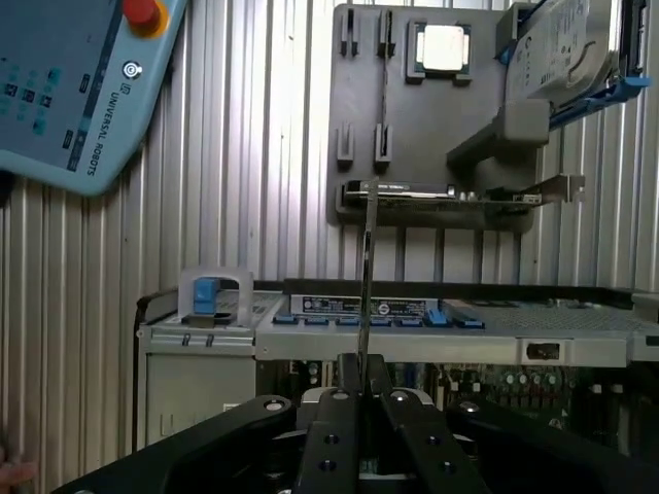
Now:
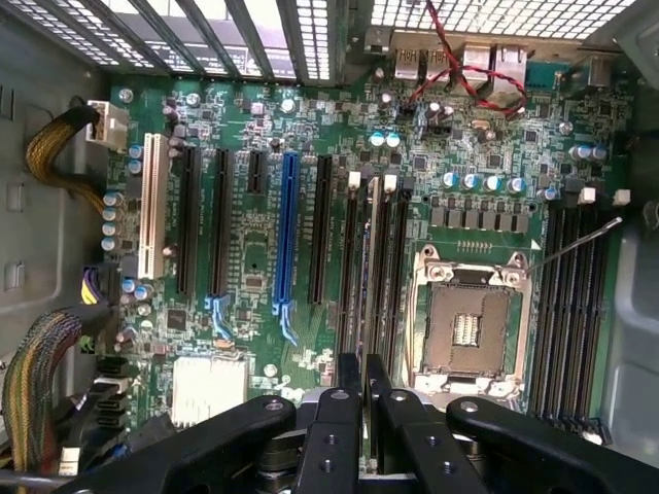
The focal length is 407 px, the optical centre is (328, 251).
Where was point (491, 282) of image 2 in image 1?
hidden
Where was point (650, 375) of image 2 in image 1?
out of view
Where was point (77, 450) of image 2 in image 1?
out of view
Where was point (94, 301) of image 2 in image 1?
hidden
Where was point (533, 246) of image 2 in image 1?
[563, 414]
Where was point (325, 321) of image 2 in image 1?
hidden
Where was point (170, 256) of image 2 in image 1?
hidden
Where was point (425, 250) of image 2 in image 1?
hidden
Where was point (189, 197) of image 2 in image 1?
hidden
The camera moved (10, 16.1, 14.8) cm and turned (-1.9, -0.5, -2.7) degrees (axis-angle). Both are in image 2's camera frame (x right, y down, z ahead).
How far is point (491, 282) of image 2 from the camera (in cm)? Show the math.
Match in image 1: hidden, so can't triangulate
Estimated depth ≈ 25.1 cm
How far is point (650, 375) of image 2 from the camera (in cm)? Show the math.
Match in image 1: out of view, so can't triangulate
Estimated depth ≈ 22.3 cm
